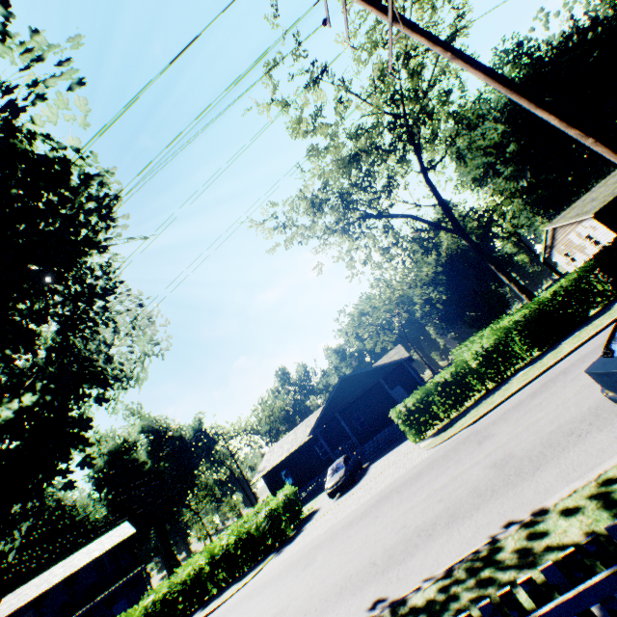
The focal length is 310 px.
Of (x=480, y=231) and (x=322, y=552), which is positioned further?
(x=480, y=231)

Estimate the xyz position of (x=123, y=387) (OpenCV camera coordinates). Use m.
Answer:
(-10.46, 4.45, 17.48)

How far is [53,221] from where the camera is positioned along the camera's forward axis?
947 cm

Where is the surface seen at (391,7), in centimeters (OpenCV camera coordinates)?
(174, -630, 645)

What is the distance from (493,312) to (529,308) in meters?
44.1

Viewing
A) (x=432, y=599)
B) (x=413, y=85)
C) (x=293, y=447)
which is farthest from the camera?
(x=293, y=447)

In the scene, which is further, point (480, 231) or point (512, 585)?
point (480, 231)

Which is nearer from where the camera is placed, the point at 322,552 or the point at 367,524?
the point at 367,524

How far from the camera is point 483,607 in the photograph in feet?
8.16

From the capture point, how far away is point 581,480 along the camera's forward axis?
511 centimetres

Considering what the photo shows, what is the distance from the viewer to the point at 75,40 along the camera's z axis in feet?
25.9

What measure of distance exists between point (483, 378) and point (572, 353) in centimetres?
494

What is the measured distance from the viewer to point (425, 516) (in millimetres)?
8328

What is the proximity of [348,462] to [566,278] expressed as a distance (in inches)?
677

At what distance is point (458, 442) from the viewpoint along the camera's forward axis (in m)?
12.3

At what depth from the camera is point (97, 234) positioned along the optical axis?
10.6 meters

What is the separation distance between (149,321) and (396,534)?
1672cm

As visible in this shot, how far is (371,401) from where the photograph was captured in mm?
31391

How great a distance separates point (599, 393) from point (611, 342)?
9.55ft

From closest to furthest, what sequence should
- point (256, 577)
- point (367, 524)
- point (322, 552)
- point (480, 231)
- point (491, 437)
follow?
point (491, 437) < point (367, 524) < point (322, 552) < point (256, 577) < point (480, 231)

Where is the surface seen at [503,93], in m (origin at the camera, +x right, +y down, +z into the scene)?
(3.60, -3.97, 5.69)

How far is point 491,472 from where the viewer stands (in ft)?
26.0

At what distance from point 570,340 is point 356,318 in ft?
188
